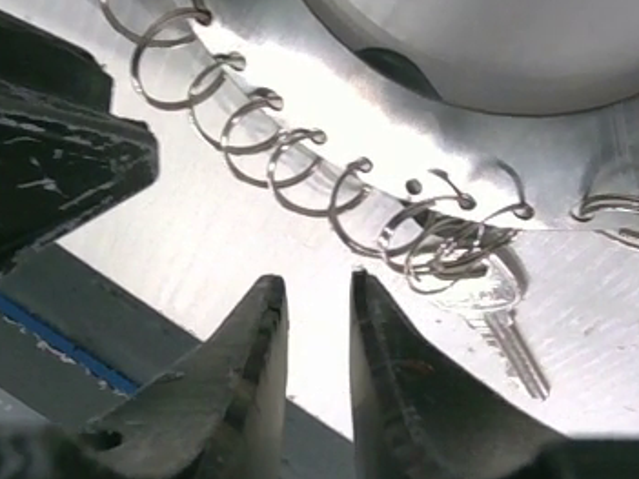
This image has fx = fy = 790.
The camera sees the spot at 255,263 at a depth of 21 centimetres.
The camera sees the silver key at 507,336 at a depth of 19 centimetres.
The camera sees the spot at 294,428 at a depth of 26 centimetres.
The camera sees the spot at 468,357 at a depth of 20 centimetres.
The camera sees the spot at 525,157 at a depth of 15 centimetres.
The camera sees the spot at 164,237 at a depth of 22 centimetres.
